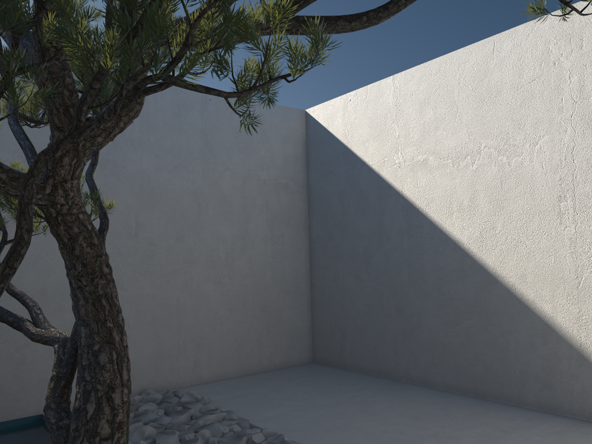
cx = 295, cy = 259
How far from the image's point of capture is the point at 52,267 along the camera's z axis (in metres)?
3.99

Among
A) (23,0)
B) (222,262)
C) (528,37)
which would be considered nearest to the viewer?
(23,0)

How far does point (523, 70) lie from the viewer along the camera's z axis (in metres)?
3.65

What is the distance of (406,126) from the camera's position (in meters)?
4.49

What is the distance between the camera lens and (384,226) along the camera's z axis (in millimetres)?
4721

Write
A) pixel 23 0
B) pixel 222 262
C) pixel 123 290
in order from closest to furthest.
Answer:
pixel 23 0 → pixel 123 290 → pixel 222 262

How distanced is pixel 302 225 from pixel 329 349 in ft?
4.45

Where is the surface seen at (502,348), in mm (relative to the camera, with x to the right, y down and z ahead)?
(1546, 669, 3834)

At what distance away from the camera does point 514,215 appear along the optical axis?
3731 mm

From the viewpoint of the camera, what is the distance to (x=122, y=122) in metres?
1.23

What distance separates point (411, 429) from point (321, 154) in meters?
3.06

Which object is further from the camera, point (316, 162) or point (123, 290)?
point (316, 162)

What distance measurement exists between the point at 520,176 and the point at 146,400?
3.33 metres

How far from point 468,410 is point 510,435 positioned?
0.52 m

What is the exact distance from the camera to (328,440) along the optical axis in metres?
3.15

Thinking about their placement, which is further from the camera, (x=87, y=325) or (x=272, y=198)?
(x=272, y=198)

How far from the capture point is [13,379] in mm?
3805

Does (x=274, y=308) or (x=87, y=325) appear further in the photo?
(x=274, y=308)

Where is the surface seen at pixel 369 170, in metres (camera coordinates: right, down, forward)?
(0.70, -0.84, 4.85)

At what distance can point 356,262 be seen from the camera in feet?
16.5

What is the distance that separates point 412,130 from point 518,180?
1.10 metres

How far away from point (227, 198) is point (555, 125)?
2.87m

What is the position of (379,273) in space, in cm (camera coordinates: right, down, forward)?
(78, 13, 478)
